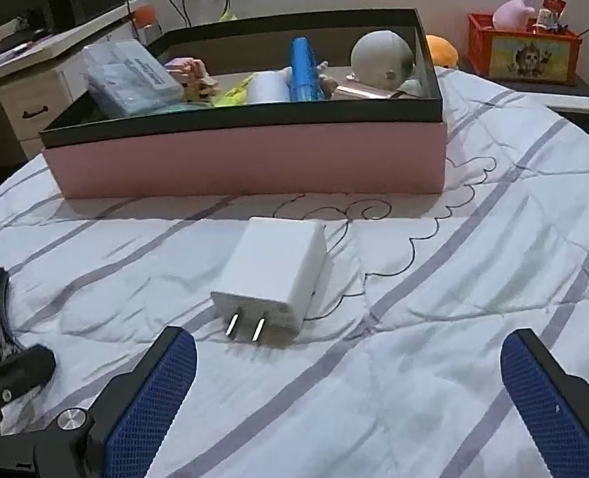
Does the camera see the bed at pixel (422, 435) at a greater distance than pixel (99, 323)? Return a boolean.
=> false
Does the camera see pixel (294, 368) at a greater distance than pixel (560, 200)? Return a boolean.
=> false
Does the camera see the box at pixel (246, 157) at a greater distance than pixel (585, 84)? Return a boolean.
=> false
Does the camera see the charger at pixel (274, 277) at a greater distance than pixel (529, 400)? Return a boolean.
=> true
